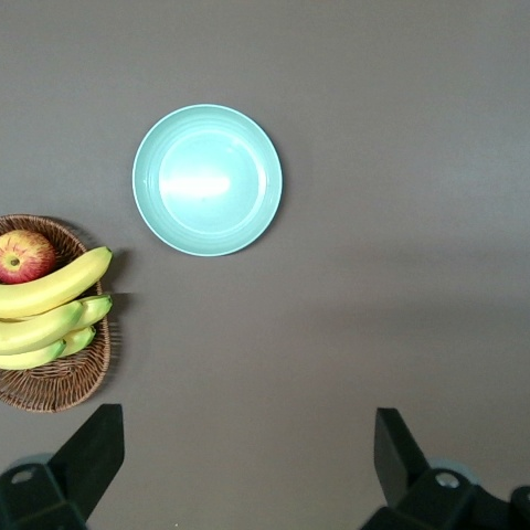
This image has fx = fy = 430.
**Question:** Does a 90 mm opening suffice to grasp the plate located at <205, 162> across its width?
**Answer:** No

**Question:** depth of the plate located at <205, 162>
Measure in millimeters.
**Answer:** 580 mm

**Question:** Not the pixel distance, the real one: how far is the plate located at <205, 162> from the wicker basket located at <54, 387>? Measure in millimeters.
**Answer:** 391 mm

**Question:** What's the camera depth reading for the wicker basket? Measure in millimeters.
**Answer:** 618 mm

